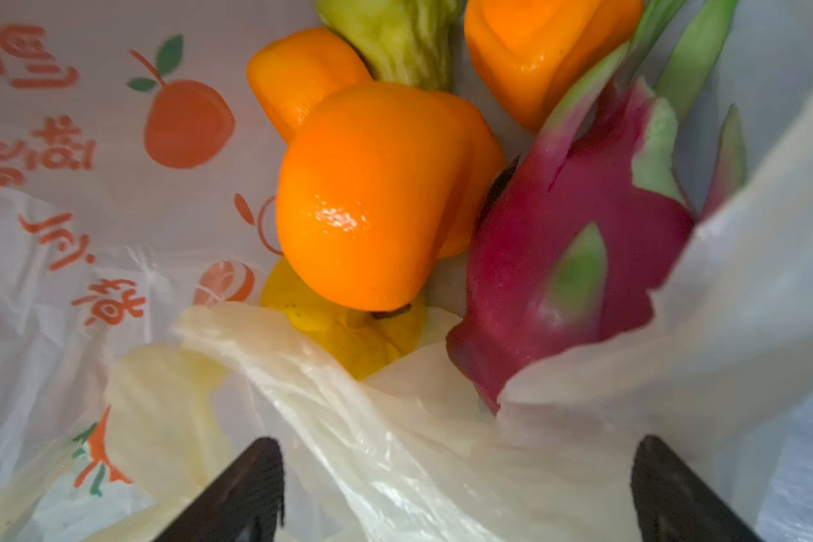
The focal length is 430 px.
the orange at (311, 64) offset from gripper (L/R) ... left by 0.066 m
vertical gripper jog to the dragon fruit in wrist frame ... up by 0.025 m
end effector to the dragon fruit axial ... 0.053 m
wrist cam up-down from the gripper's centerline to the orange at (311, 64) ... up by 0.055 m
the dragon fruit left/right of gripper ... right
